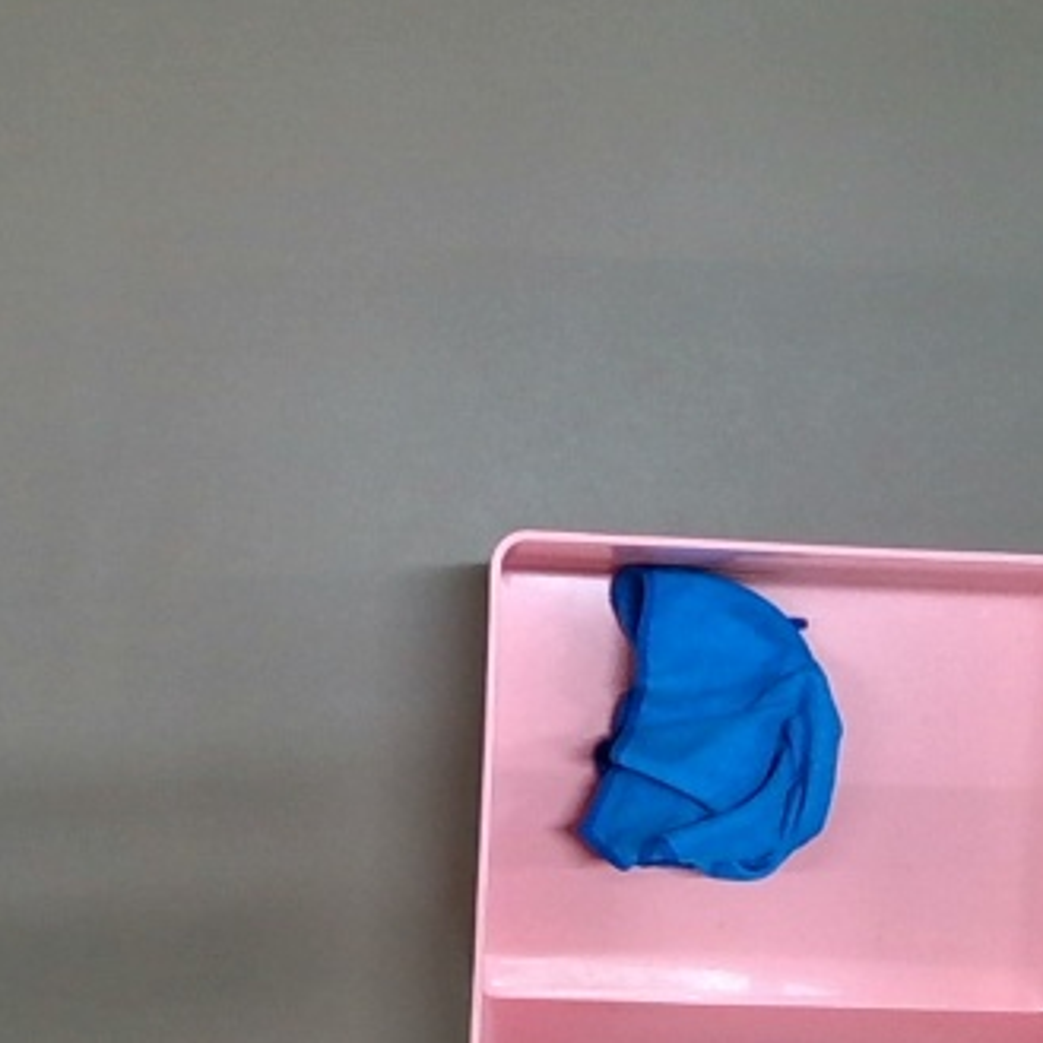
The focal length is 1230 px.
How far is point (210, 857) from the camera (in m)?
0.619
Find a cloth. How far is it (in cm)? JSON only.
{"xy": [718, 724], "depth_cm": 58.1}
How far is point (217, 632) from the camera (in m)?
0.610
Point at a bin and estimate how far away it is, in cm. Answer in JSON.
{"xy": [971, 867], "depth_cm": 62.6}
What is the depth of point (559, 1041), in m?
0.581
